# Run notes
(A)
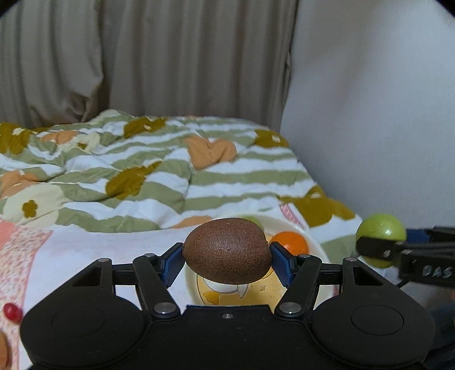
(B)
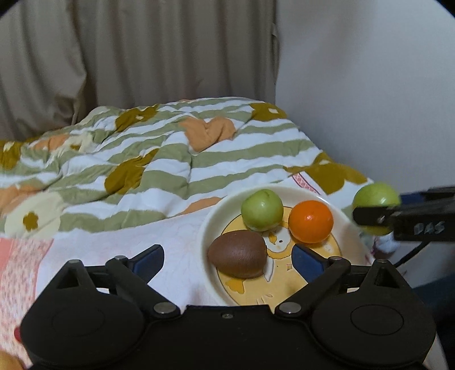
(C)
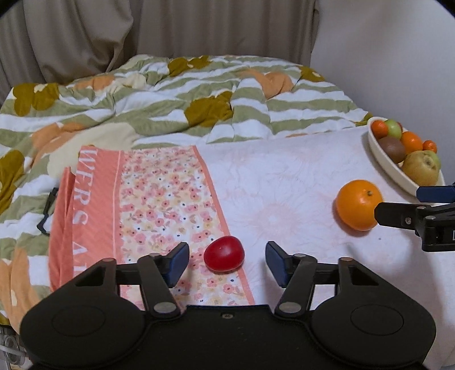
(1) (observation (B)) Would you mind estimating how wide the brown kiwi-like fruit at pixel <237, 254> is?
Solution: Roughly 0.065 m.
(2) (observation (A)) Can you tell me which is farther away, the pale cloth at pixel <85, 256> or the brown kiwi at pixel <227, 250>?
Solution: Probably the pale cloth.
